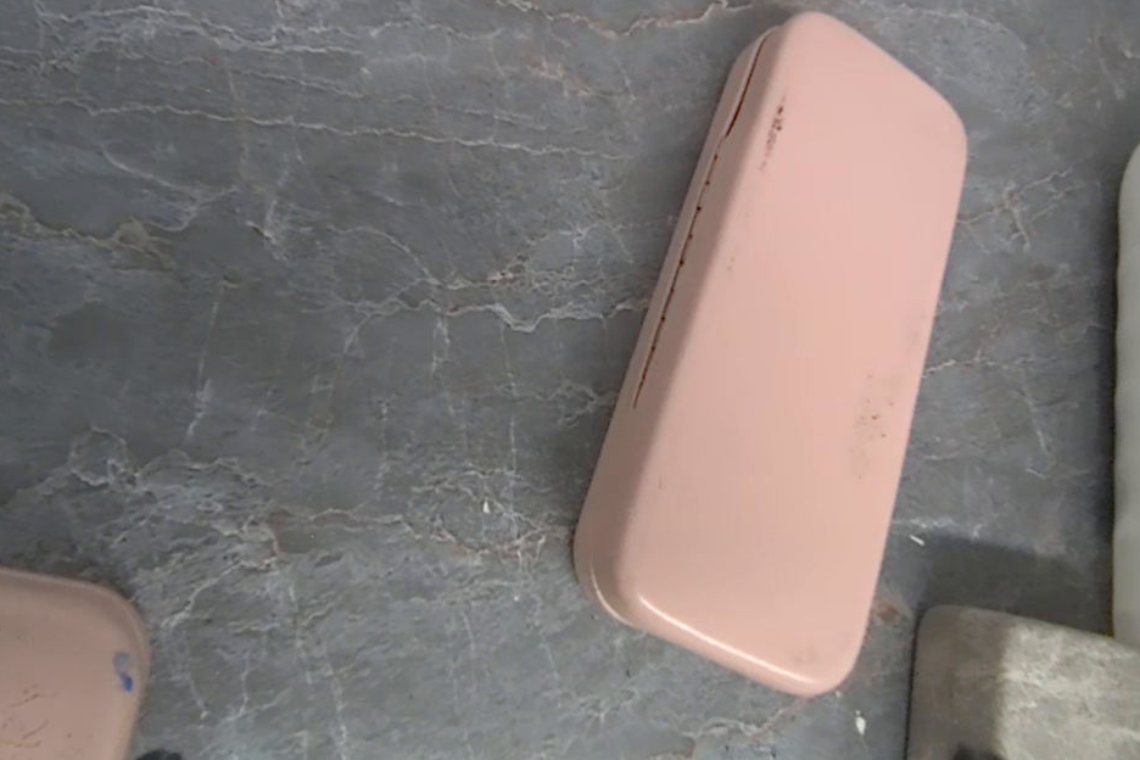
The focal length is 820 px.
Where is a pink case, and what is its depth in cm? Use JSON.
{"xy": [730, 540], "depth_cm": 18.9}
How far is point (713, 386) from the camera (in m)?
0.19
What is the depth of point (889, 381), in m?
0.21
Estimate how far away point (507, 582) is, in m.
0.20
